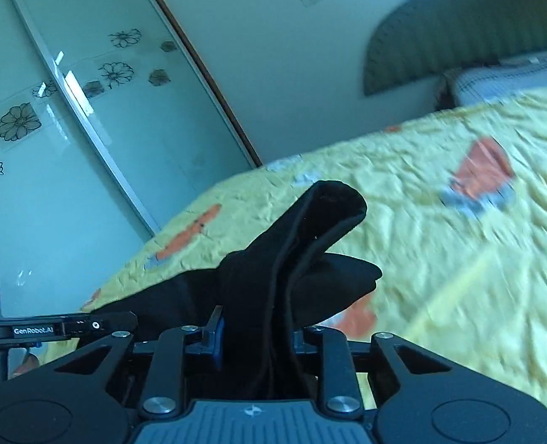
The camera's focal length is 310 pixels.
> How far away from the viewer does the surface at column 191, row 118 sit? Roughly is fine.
139 cm
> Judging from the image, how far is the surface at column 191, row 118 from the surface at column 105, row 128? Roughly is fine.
46 cm
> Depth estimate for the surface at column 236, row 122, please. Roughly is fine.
162 cm
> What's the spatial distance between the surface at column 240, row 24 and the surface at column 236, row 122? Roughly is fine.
54 cm
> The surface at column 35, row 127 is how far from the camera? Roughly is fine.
83 cm
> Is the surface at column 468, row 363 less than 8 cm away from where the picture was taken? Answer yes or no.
no
